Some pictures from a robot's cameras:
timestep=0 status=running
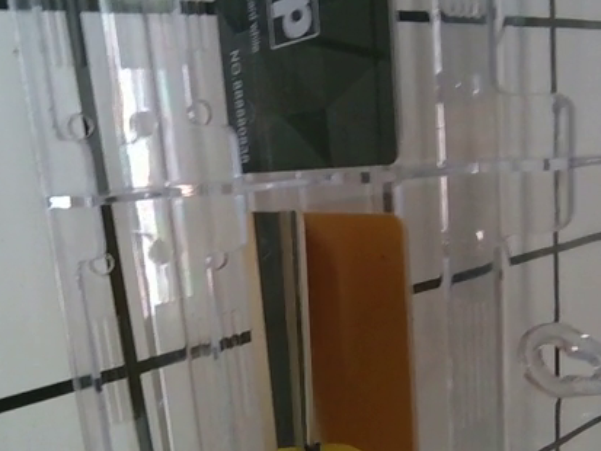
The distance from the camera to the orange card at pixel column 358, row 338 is 4.4 inches.
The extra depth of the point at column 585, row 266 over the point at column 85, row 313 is 4.9 inches.
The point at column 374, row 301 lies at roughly 4.4 inches from the camera.
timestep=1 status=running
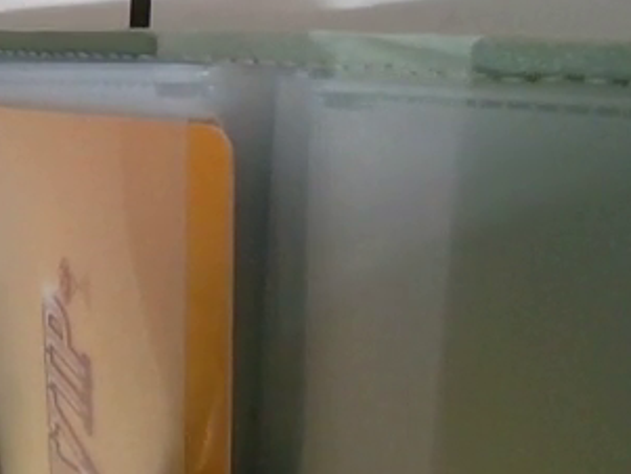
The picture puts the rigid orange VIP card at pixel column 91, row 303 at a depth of 3.8 inches.
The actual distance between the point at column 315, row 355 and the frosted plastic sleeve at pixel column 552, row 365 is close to 0.9 inches.
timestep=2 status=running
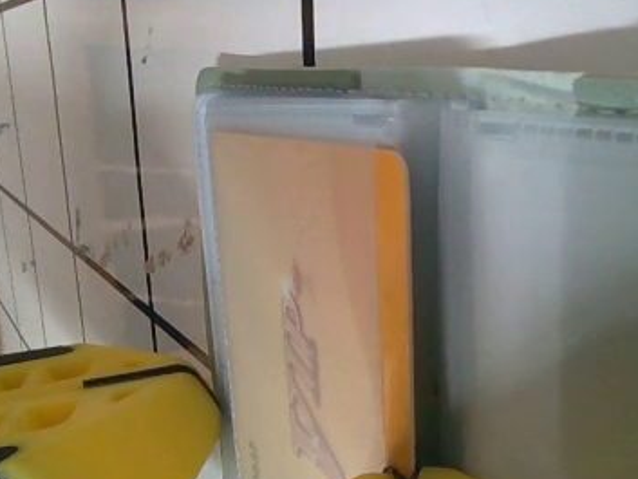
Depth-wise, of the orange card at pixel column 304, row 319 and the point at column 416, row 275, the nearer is the point at column 416, row 275.
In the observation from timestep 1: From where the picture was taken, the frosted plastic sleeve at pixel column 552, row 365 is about 2.8 inches away.
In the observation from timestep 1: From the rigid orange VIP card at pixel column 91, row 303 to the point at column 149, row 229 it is 0.6 inches.
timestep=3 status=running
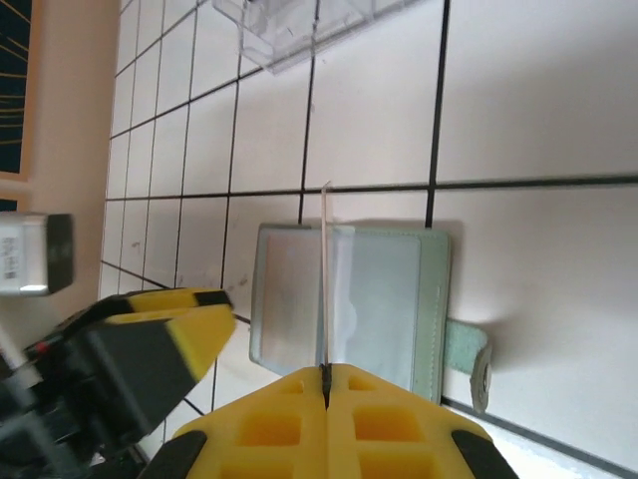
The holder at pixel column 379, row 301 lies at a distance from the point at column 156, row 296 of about 5.6 inches.
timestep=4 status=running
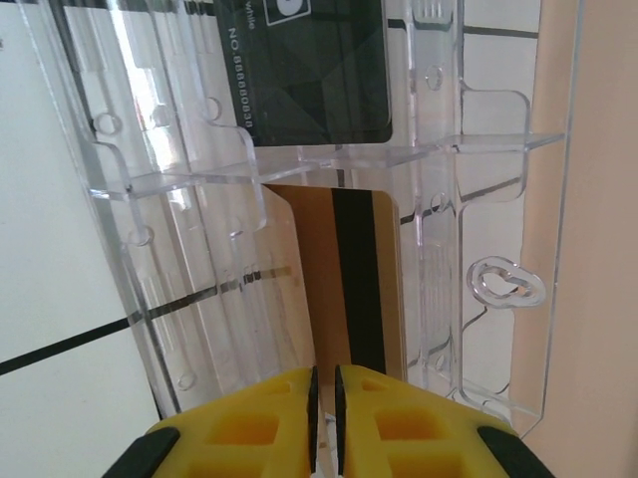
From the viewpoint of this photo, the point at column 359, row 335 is 4.7 inches away.
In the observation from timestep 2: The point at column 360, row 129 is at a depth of 3.5 inches.
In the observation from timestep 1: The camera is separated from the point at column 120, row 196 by 3.6 inches.
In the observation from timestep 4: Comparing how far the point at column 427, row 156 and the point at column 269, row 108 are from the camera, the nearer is the point at column 269, row 108.
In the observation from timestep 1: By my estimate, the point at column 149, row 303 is 3.5 inches from the camera.
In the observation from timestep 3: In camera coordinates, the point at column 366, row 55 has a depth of 9.0 inches.
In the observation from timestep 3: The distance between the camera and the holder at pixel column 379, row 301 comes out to 8.0 inches.
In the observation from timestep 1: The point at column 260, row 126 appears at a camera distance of 3.3 inches.
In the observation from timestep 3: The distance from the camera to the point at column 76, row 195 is 25.7 inches.
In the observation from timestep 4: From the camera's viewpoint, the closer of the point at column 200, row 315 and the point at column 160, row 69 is the point at column 160, row 69.
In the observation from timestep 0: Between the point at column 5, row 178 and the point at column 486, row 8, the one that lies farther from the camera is the point at column 486, row 8.
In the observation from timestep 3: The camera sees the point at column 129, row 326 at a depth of 7.3 inches.
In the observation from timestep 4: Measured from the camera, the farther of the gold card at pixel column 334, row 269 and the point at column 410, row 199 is the point at column 410, row 199.
